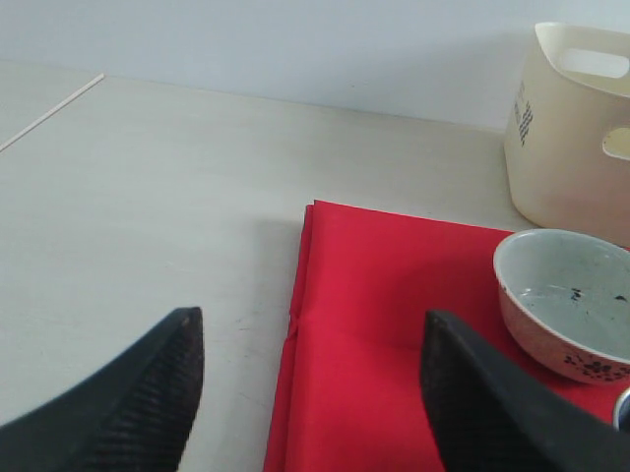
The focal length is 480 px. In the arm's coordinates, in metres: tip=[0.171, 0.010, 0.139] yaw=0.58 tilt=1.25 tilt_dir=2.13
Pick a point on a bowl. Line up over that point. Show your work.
Bowl: at (566, 295)
Spot straight below the gripper: below the image
Error right in the image ≈ 0.201 m
Error up in the image ≈ 0.173 m
Image right, in the arm's axes = (cos(yaw), sin(yaw)) = (cos(0.58), sin(0.58)) = (0.836, 0.548)
Image up, in the arm's axes = (-sin(yaw), cos(yaw)) = (-0.548, 0.836)
Move = error right × image right + error up × image up = 0.201 × (0.836, 0.548) + 0.173 × (-0.548, 0.836) = (0.073, 0.255) m
New position = tip + move = (0.171, 0.010) + (0.073, 0.255) = (0.244, 0.265) m
Length of the move = √(0.073² + 0.255²) = 0.265 m
Already lined up (within 0.02 m)? 0.265 ≥ 0.02, so no
